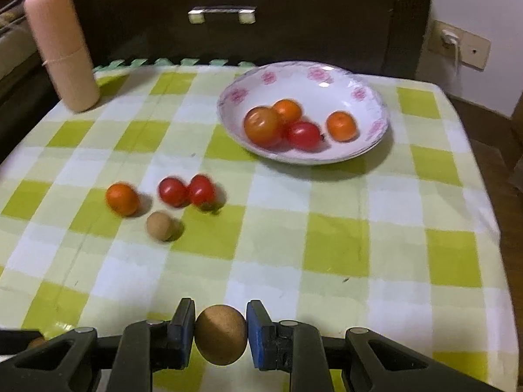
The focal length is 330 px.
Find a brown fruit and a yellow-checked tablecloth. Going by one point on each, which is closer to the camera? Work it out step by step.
Brown fruit: at (220, 334), depth ≈ 13.0 cm
Yellow-checked tablecloth: at (303, 243), depth ≈ 26.4 cm
Compare the depths: 13.0 < 26.4
Closer to the camera: brown fruit
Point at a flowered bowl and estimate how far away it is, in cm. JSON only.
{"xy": [368, 97], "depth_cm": 31.8}
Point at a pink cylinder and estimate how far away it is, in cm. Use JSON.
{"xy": [61, 46], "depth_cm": 32.1}
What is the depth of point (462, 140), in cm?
29.7
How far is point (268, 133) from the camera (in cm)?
29.0
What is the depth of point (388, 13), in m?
0.298
